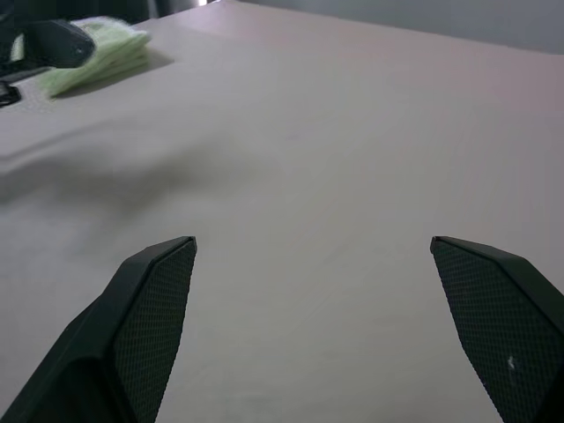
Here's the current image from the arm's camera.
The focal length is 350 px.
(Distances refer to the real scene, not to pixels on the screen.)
> Any idea how far the spot at pixel (62, 204) is from the spot at pixel (160, 277)?
24.1 cm.
> Find the depth of the spot at pixel (62, 204).
26.9 cm.
> Less than 11 cm from the camera: is that where the spot at pixel (149, 357) is? Return a boolean.
True
